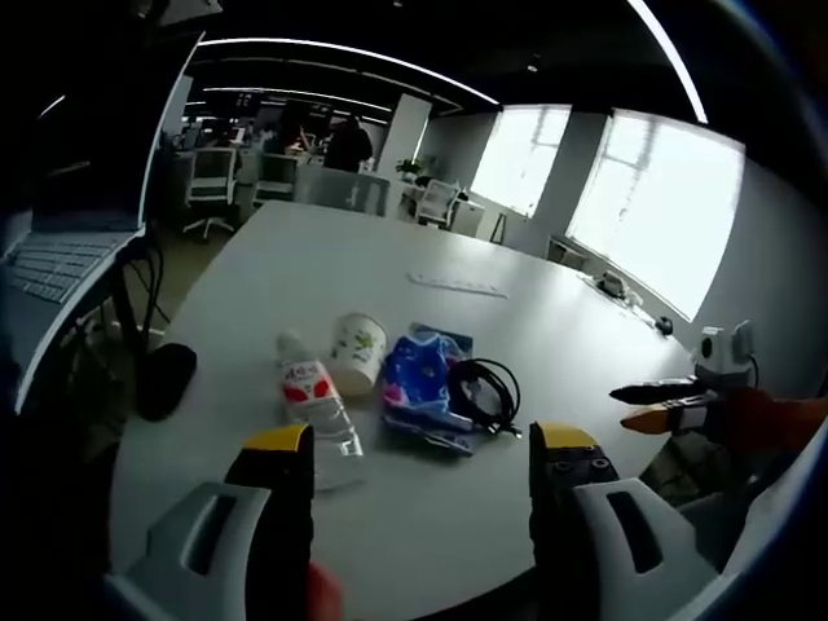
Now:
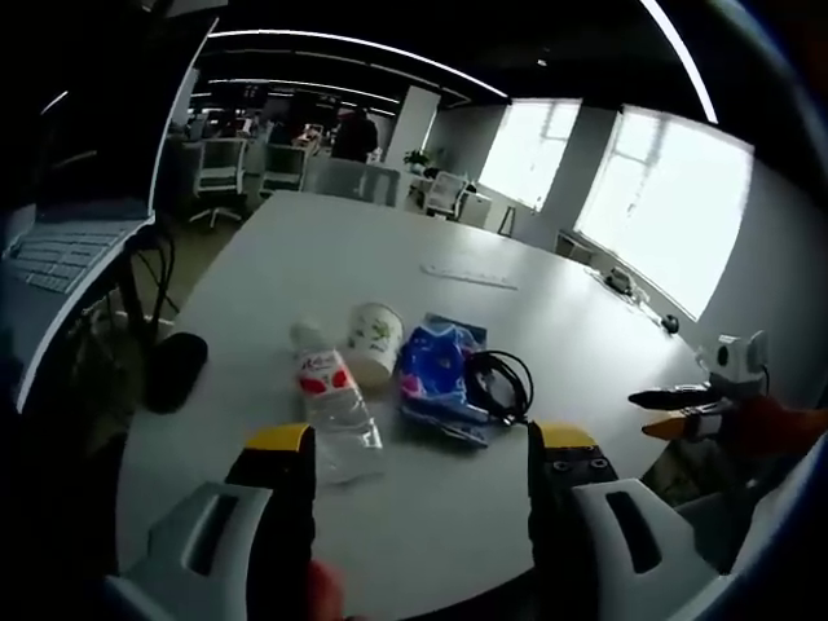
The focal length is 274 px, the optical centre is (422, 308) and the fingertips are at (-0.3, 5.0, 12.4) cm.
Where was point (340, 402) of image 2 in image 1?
[321, 411]
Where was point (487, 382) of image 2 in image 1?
[472, 390]
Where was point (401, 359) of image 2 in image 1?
[385, 368]
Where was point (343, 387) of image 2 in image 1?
[324, 396]
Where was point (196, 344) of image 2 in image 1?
[185, 354]
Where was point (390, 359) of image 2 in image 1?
[372, 368]
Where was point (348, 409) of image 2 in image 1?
[329, 418]
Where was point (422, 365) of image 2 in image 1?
[406, 374]
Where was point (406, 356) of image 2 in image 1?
[390, 365]
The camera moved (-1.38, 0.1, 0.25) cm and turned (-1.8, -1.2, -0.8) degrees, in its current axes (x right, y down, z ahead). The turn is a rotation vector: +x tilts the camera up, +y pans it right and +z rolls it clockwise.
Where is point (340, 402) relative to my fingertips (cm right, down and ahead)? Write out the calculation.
Same point in image 1: (321, 411)
Lens distortion: too large to triangulate
Depth: about 20.8 cm
Right of the camera: about -6.7 cm
Down from the camera: about 7.7 cm
Offset = (right, down, depth) - fingertips = (-6.7, 7.7, 20.8) - (-0.3, 5.0, 12.4) = (-6.4, 2.7, 8.4) cm
Between the fingers? no
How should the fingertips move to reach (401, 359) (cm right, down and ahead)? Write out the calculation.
Same point in image 1: (385, 368)
Lens distortion: too large to triangulate
Depth: about 33.2 cm
Right of the camera = (x - centre x) * depth / focal length = (401 - 422) * 33.2 / 274 = -2.5 cm
Down from the camera = (y - centre y) * depth / focal length = (359 - 308) * 33.2 / 274 = 6.2 cm
Offset = (right, down, depth) - fingertips = (-2.5, 6.2, 33.2) - (-0.3, 5.0, 12.4) = (-2.2, 1.2, 20.8) cm
Between the fingers? no
